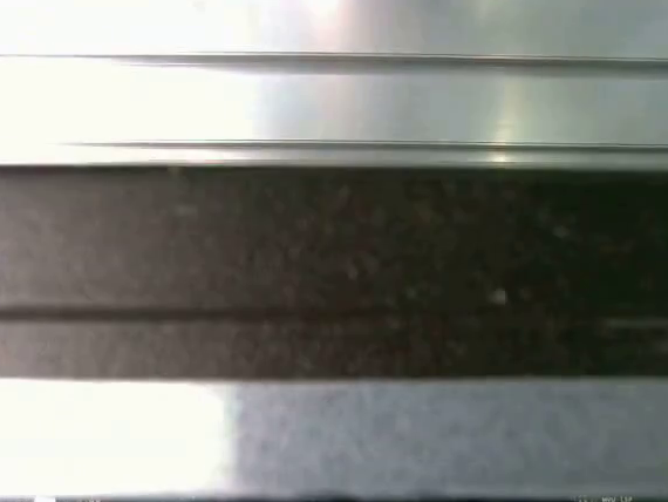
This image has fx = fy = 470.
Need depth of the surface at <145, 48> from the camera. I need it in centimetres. 20.4cm
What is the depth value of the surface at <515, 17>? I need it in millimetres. 206mm
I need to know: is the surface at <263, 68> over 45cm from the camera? no
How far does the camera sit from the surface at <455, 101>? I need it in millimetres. 203mm
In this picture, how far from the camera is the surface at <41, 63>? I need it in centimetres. 20.3cm
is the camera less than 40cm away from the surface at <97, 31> yes
